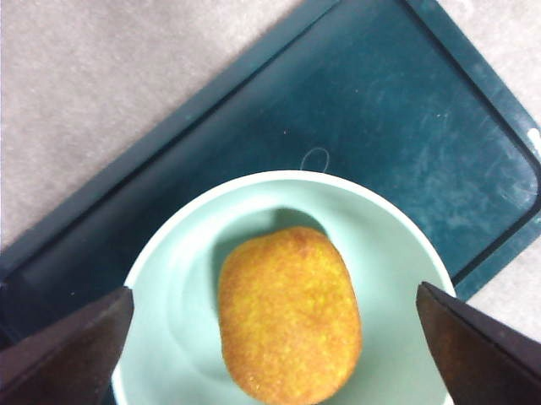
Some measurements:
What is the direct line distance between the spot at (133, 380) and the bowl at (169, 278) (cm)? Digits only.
4

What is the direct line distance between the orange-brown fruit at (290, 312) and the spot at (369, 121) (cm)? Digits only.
11

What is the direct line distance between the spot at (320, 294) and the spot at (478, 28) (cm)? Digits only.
17

